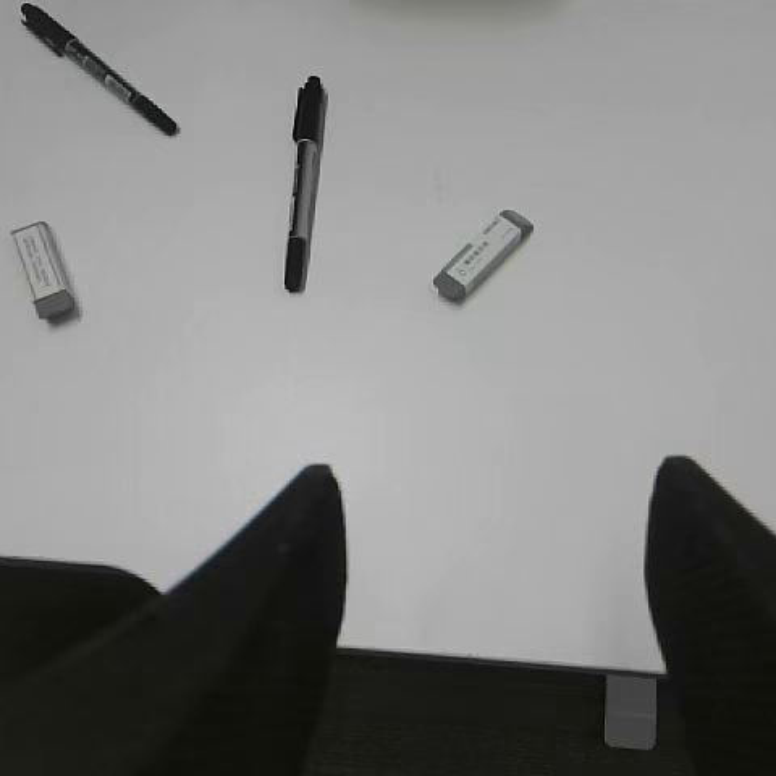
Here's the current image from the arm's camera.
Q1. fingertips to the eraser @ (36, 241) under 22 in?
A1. yes

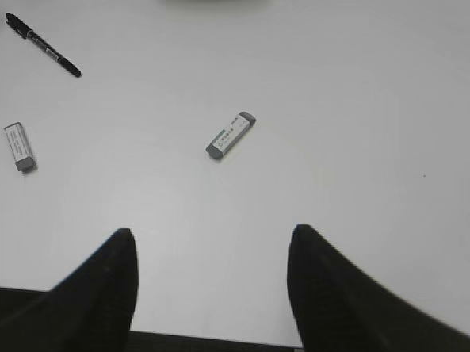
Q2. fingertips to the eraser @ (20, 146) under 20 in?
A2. yes

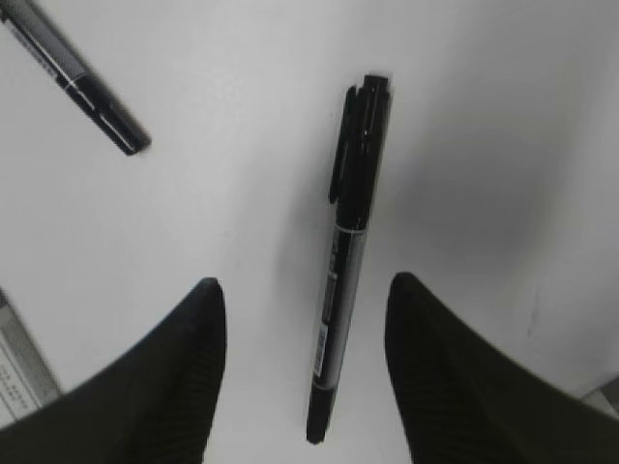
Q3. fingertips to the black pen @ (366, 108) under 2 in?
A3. no

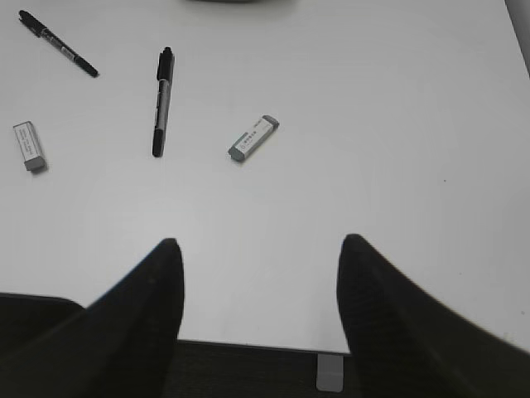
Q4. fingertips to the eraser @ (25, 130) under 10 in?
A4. no

